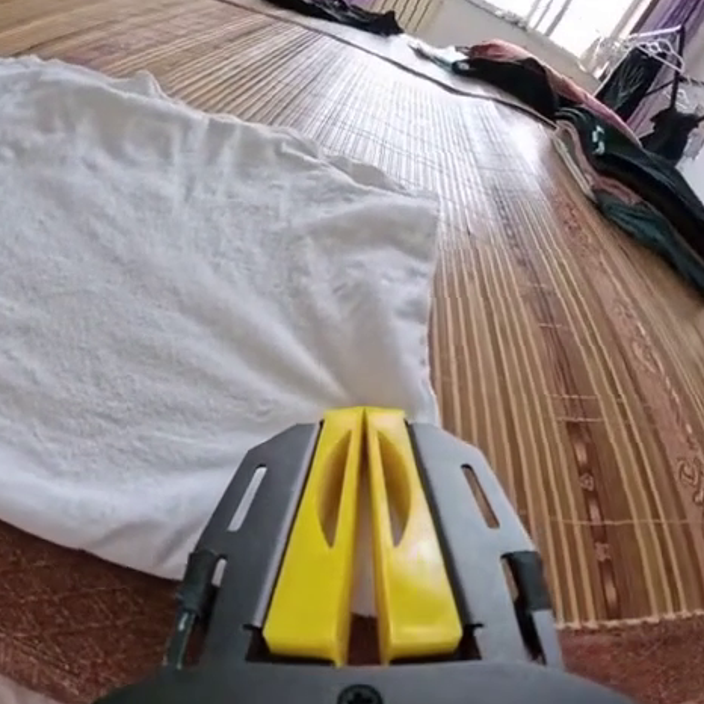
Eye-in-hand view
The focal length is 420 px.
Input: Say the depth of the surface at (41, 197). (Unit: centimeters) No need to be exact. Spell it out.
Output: twenty-four centimetres
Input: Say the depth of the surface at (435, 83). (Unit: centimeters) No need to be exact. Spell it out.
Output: ninety centimetres
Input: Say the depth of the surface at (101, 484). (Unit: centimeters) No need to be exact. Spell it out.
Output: fifteen centimetres
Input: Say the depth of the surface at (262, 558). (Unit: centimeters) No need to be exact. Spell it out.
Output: seven centimetres
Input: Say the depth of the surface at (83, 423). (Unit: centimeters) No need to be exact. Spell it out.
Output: seventeen centimetres
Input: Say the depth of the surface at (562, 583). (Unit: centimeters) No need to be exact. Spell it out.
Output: twenty centimetres
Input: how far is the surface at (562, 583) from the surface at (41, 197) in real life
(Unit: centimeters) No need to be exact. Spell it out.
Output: forty-one centimetres
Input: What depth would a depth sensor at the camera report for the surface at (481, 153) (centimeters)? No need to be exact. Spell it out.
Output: sixty-four centimetres
